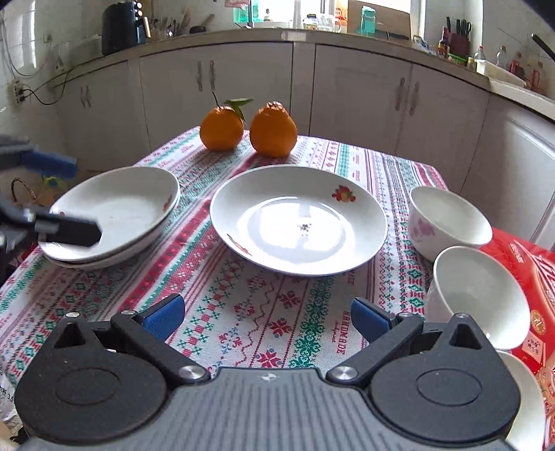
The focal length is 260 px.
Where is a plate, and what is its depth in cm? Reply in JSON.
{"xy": [291, 220], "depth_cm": 29.3}
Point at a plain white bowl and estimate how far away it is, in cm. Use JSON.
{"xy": [444, 220], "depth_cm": 26.8}
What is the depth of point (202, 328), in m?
0.186
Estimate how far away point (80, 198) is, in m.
0.274
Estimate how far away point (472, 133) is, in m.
0.772
